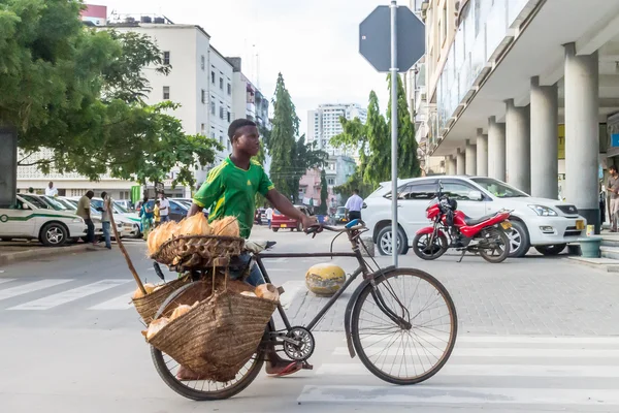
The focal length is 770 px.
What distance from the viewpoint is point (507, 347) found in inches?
278

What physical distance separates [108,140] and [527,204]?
11.8 meters

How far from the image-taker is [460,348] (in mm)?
7027

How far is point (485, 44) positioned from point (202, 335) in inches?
667

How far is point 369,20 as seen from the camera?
8031mm

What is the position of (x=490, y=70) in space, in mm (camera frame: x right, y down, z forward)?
(4951, -3710, 21094)

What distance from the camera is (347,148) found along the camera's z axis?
44.6 meters

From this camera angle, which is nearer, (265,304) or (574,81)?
(265,304)

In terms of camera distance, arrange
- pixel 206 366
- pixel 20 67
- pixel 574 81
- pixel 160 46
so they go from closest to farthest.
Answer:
1. pixel 206 366
2. pixel 20 67
3. pixel 574 81
4. pixel 160 46

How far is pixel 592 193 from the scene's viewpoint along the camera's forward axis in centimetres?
1759

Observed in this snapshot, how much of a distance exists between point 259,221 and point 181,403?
55539 mm

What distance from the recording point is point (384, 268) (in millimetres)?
5406

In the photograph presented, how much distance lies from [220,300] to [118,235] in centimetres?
86

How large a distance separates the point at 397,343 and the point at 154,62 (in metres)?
39.3

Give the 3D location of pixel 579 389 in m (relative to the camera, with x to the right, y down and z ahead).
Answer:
(1.90, 1.29, 5.44)

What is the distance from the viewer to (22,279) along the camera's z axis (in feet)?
44.7

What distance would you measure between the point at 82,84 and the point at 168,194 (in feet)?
159

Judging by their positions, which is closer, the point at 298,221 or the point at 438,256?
the point at 298,221

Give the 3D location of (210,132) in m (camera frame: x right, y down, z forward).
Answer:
(-8.40, -6.29, 65.75)

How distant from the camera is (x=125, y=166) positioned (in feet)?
76.5

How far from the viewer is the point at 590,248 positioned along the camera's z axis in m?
14.8

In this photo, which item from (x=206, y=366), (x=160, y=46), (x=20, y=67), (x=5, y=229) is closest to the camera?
(x=206, y=366)

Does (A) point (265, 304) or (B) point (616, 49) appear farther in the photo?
(B) point (616, 49)
